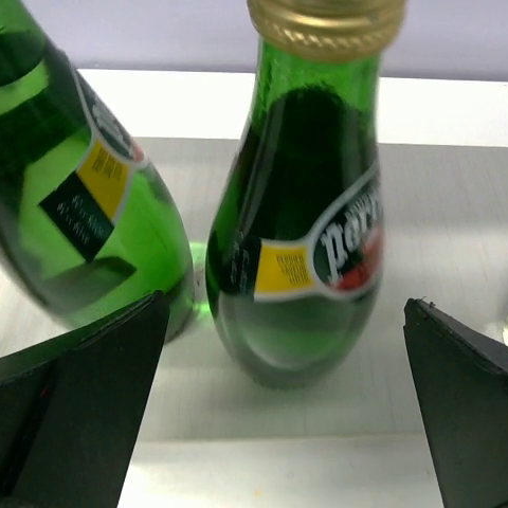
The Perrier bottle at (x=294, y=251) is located 0.05 metres from the end effector's fingertips.
